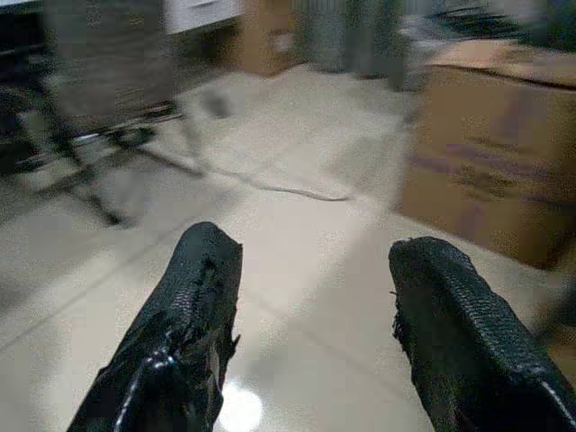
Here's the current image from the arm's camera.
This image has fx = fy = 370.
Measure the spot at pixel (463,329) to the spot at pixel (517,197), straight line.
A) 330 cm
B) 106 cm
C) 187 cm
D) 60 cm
B) 106 cm
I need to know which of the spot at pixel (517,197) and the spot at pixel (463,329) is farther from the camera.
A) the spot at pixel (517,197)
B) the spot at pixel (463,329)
A) the spot at pixel (517,197)
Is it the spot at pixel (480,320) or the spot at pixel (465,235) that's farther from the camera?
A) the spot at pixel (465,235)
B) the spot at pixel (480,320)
A) the spot at pixel (465,235)
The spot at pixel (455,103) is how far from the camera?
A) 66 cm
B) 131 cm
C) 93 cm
C) 93 cm
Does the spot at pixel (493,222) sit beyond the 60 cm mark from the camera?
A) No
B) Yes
B) Yes
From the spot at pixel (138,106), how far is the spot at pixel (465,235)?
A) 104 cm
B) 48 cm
A) 104 cm
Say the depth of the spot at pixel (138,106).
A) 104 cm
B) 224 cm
A) 104 cm
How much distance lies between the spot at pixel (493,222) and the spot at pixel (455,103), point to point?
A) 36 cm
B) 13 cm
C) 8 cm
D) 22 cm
A) 36 cm
